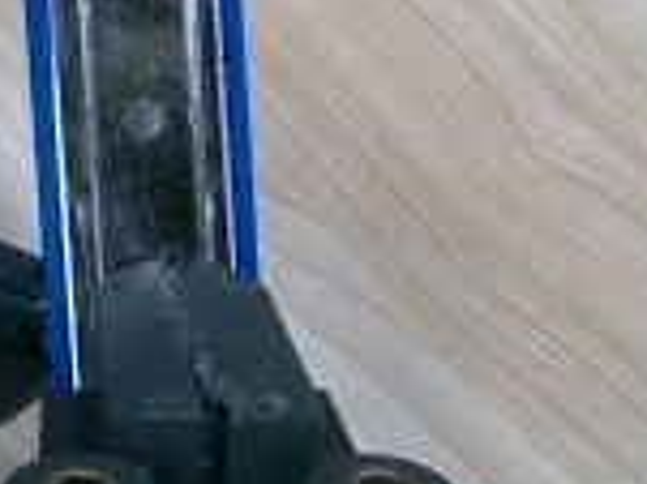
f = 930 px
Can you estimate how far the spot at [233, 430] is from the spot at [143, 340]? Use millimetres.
15 millimetres
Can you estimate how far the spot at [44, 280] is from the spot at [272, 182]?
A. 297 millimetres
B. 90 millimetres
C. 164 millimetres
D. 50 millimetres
B.
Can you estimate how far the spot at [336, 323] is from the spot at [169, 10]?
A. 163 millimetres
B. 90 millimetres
B.
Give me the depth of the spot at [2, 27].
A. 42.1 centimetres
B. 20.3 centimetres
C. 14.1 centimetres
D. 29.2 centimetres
B.
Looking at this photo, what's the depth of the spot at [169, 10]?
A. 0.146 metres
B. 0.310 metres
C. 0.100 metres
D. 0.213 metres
C.
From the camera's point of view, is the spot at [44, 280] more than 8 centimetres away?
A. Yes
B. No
A.
